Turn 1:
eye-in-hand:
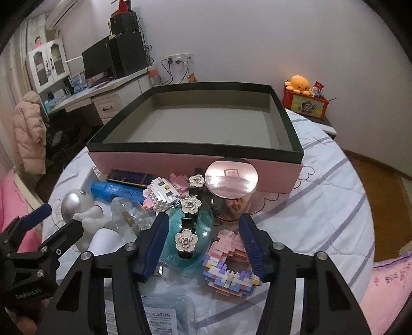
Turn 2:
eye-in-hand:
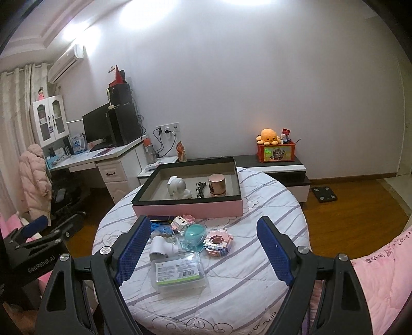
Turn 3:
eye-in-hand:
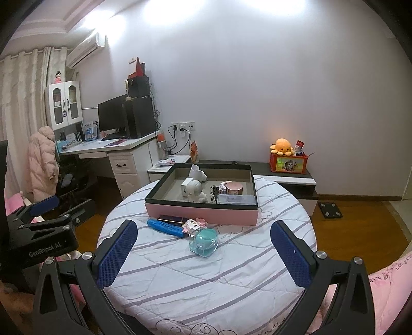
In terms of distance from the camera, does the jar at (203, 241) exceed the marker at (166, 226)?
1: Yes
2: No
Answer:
2
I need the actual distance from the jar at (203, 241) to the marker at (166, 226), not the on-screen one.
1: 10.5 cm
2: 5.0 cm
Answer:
1
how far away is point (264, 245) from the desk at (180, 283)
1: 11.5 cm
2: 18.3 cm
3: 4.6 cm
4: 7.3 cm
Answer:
2
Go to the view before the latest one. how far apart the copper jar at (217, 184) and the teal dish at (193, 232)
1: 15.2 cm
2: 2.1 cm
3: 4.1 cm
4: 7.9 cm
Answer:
1
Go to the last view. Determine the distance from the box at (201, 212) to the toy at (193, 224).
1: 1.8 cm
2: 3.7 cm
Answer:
2
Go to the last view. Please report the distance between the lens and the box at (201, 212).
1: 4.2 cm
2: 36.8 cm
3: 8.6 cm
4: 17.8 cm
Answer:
2
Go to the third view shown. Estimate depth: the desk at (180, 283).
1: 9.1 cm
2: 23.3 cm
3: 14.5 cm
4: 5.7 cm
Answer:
2
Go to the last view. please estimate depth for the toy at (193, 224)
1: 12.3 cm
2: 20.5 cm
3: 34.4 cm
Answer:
3
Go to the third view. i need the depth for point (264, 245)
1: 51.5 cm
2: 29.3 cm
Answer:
2
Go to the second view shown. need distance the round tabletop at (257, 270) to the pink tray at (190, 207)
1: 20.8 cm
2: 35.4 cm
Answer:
1
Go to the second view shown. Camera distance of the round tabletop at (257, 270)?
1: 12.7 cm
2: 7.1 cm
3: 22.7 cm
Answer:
3
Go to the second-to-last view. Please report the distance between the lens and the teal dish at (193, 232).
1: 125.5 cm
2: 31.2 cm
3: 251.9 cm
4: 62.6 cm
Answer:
2
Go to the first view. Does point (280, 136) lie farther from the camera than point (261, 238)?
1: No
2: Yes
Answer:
2
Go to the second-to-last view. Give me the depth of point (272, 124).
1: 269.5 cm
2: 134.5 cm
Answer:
2
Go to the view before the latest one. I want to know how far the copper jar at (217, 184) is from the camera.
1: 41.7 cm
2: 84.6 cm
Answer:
1
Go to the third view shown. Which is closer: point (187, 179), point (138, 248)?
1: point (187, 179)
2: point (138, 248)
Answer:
2
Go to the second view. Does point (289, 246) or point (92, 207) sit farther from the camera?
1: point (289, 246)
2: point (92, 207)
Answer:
2
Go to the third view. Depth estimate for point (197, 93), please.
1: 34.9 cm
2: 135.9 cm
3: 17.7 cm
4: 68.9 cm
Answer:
2
